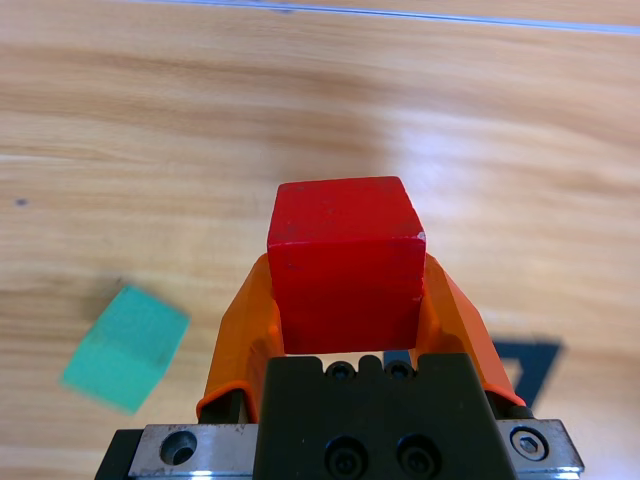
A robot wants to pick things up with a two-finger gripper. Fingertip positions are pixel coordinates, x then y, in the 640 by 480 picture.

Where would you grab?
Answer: [[82, 307], [188, 361]]

